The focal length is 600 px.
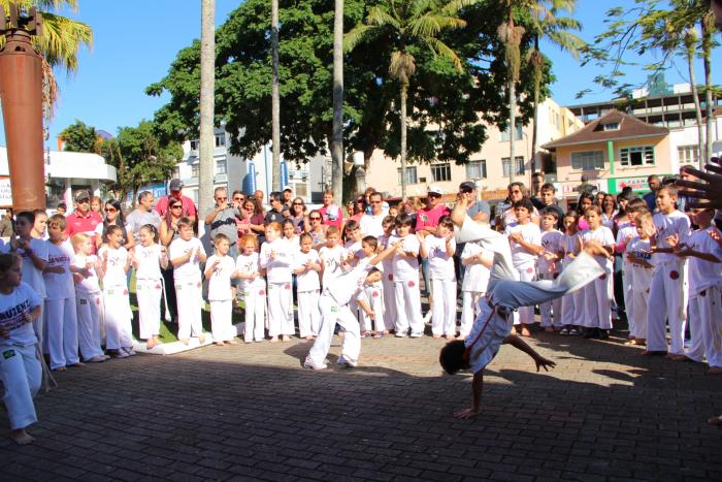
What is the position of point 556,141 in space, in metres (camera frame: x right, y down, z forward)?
(16.59, -8.40, 51.19)

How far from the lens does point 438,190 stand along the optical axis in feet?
37.2

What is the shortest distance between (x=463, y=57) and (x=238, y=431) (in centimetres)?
2464

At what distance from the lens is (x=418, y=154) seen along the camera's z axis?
29.9m

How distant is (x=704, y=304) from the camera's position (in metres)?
6.91

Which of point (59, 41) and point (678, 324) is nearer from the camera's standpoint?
point (678, 324)

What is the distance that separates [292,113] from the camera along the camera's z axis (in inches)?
1027

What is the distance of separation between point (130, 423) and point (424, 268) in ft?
24.0

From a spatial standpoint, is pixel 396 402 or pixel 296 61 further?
pixel 296 61

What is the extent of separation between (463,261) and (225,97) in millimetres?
18321

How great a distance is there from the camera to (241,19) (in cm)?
2602

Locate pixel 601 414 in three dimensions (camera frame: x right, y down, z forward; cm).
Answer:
(218, 157, 546)

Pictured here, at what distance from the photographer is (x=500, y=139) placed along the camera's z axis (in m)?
55.4

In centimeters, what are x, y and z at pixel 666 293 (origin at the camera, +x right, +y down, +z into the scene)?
(386, 66, 762)

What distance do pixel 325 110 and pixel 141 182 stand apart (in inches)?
1233

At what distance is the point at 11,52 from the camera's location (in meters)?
7.67

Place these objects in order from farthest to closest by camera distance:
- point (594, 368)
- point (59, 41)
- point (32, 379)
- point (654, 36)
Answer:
1. point (59, 41)
2. point (654, 36)
3. point (594, 368)
4. point (32, 379)

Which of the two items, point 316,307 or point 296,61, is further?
point 296,61

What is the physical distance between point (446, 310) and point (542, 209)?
288 cm

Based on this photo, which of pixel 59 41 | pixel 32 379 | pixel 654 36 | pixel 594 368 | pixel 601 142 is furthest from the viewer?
pixel 601 142

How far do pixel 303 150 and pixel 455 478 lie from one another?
2723 cm

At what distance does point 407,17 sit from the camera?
25672mm

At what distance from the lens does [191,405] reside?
6.27m
